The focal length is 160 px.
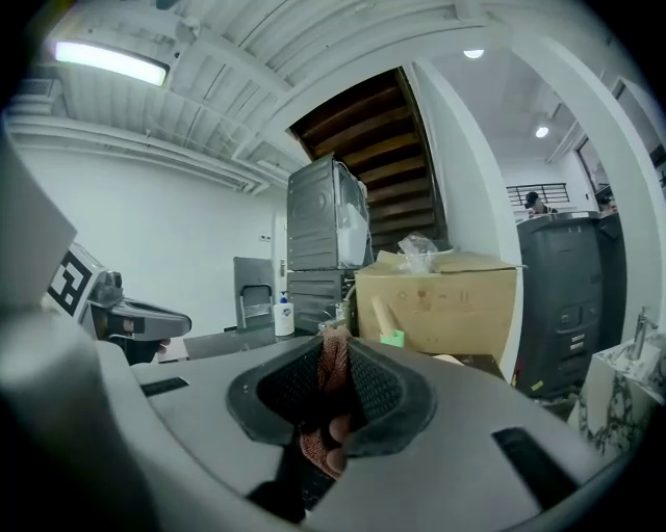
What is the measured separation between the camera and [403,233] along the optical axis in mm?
2270

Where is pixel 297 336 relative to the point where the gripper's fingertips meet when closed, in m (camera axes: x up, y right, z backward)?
(-0.279, -0.158, -0.549)

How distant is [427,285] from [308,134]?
193.7 cm

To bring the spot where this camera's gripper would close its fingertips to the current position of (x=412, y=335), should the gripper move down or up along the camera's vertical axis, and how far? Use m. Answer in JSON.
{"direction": "down", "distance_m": 0.186}

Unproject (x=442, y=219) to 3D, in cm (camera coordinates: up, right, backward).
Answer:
(59.4, 153.1, -193.5)

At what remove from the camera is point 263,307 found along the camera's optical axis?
2290 mm

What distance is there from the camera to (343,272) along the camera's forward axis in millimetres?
950

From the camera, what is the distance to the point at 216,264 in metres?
1.945

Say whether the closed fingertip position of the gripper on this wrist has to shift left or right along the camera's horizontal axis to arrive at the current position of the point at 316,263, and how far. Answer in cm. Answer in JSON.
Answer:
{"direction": "left", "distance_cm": 10.8}

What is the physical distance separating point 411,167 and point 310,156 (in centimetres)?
117.5

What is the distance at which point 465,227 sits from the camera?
0.953m

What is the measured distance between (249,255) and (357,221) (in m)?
2.028

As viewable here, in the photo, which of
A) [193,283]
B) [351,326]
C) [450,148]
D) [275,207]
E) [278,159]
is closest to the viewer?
[351,326]

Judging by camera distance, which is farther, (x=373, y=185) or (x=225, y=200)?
(x=225, y=200)

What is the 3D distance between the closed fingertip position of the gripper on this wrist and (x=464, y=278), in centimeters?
44.5

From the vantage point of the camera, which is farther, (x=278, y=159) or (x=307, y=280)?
(x=278, y=159)

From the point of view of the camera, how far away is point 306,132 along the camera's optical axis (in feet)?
4.828

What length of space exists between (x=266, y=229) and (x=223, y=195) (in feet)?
3.073

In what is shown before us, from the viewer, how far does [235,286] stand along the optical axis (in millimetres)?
1984

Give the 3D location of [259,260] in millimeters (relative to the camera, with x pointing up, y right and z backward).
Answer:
(24, -1184, -2371)

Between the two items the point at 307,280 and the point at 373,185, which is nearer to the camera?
the point at 307,280

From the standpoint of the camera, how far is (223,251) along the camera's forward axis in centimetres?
204.0

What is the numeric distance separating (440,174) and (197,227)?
322.9cm

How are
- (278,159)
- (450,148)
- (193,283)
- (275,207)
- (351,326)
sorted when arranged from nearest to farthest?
1. (351,326)
2. (450,148)
3. (193,283)
4. (278,159)
5. (275,207)

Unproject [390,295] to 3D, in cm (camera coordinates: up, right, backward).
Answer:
(-11.1, 18.5, -49.3)

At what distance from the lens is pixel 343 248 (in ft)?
3.230

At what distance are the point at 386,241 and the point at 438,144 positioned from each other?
1.527 meters
